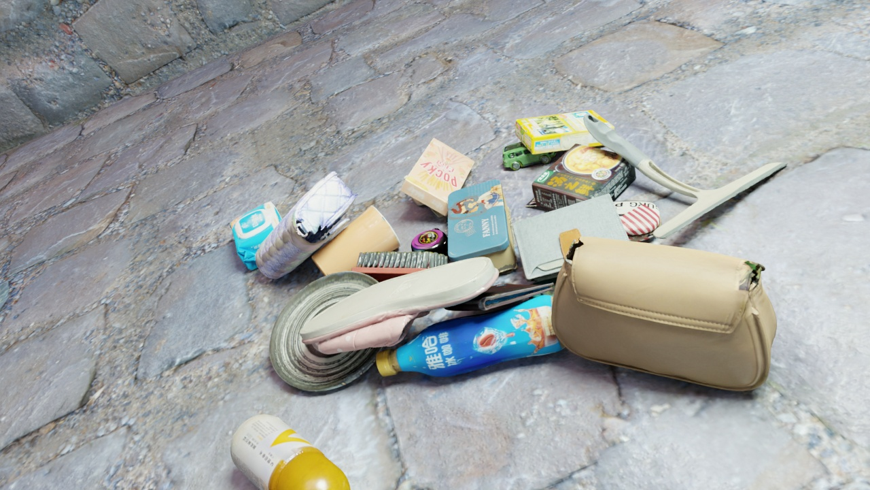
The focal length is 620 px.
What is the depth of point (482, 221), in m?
0.860
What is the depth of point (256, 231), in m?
1.083
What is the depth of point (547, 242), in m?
0.754
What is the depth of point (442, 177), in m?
1.014
